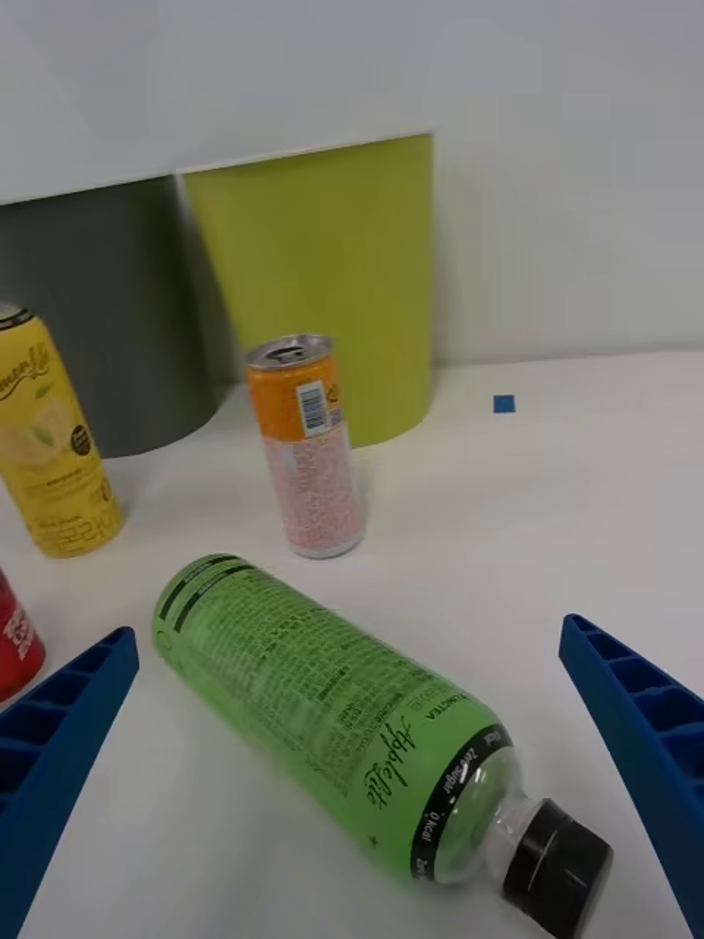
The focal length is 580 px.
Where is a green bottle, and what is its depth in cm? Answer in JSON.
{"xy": [417, 771], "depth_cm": 17.9}
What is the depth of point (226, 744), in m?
0.264
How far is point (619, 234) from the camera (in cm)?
53.7
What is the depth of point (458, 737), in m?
0.186
